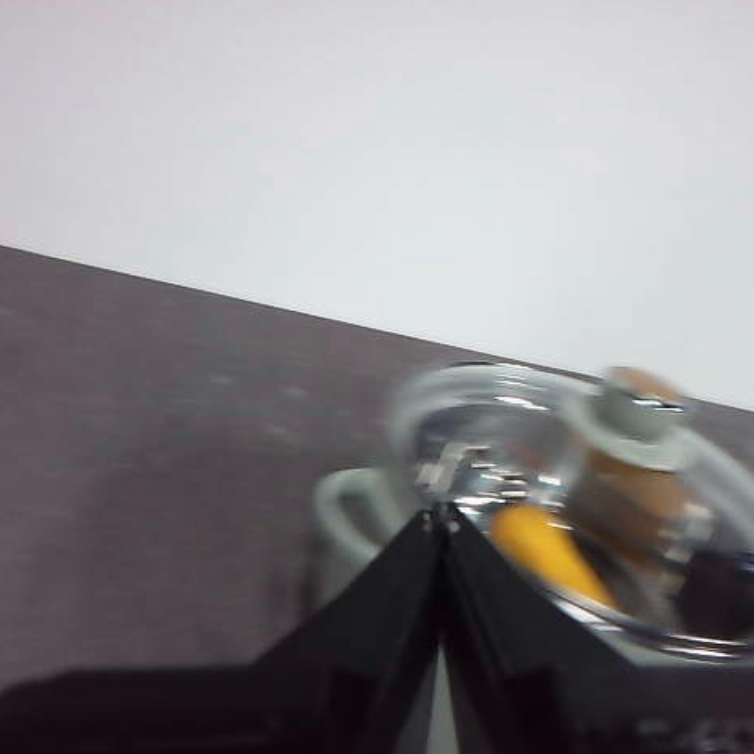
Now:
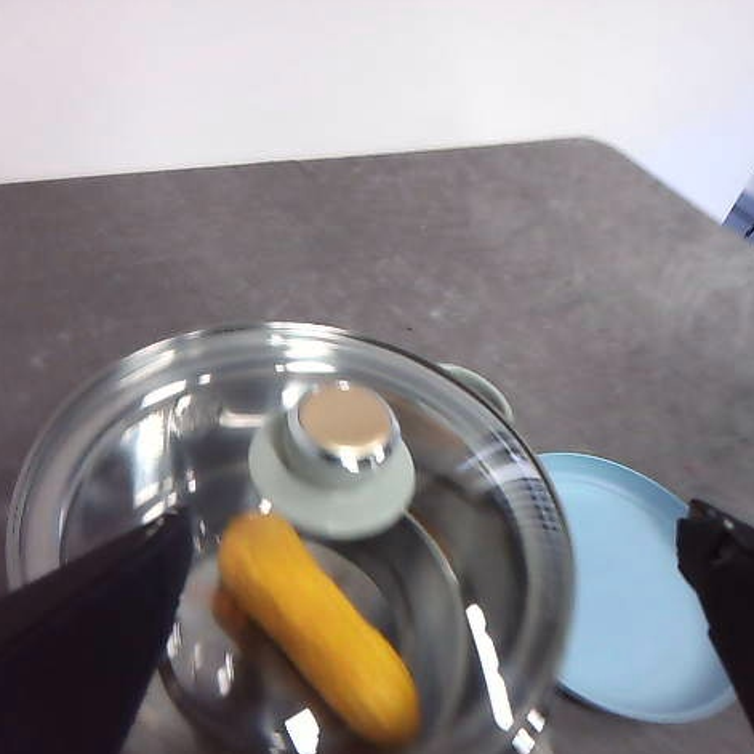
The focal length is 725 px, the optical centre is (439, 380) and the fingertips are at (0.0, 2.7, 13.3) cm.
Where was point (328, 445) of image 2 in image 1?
[639, 392]
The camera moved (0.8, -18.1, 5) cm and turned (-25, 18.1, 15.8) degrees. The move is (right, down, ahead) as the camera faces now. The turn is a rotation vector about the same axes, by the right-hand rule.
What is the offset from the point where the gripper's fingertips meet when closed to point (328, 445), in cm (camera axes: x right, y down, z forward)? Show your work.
In image 1: (639, 392)
Lens distortion: small
Without the rotation = (639, 392) rotated by (25, -18.1, -15.8) degrees = (361, 35)
Disparity in y = 35 − 445 = -410 px
Pixels from centre = 35 − 380 = -345 px
Depth = (focal length × move down − pixels from centre × move ahead) / disparity = (725 × (-18.1) − (-345) × 5) / (-410) = (-13122.5 − (-1725)) / (-410) = -11397.5 / (-410) = 27.8 cm
Right of the camera = (x − centre x) × depth / focal length = (328 − 439) × 27.8 / 725 = -4.3 cm
Down from the camera = (y − centre y) × depth / focal length = (445 − 380) × 27.8 / 725 = 2.5 cm
Offset = (right, down, depth) − fingertips = (-4.3, 2.5, 27.8) − (0.0, 2.7, 13.3) = (-4.3, -0.2, 14.5) cm
Between the fingers? no
